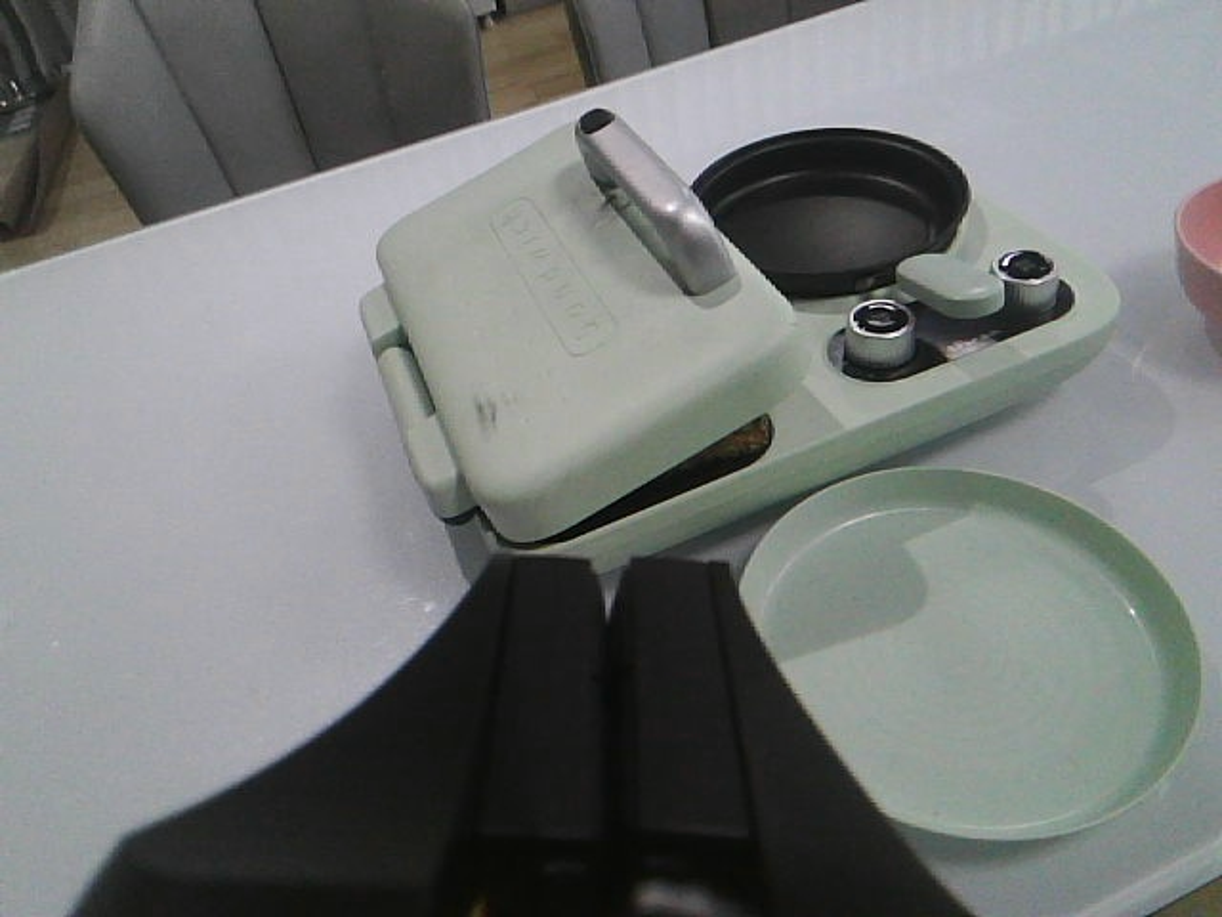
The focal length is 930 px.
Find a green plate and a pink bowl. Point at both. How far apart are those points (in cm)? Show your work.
Green plate: at (982, 644), depth ~ 40.9 cm
Pink bowl: at (1194, 239), depth ~ 53.5 cm
Gap across the image ~ 26.1 cm
Depth gap = 53.5 - 40.9 = 12.6 cm
Total distance = sqrt(gap across the image**2 + depth gap**2) = sqrt(26.1**2 + 12.6**2) = 29.0 cm
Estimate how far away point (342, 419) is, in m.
0.601
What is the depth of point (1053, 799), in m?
0.357
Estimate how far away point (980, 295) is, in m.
0.429
